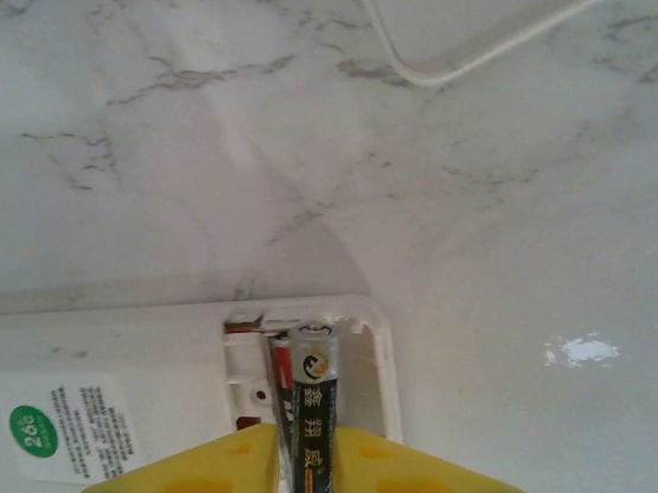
<question>Suppose a light puff of air blows the battery @ (312, 408) slightly toward the camera's right. Do the battery @ (312, 408) and the remote end up closer together or further apart?</question>
<answer>Further apart.</answer>
<question>To keep a tool well away from the battery @ (312, 408), on which side of the remote should it wait, left or right in the image?</question>
<answer>Left.</answer>
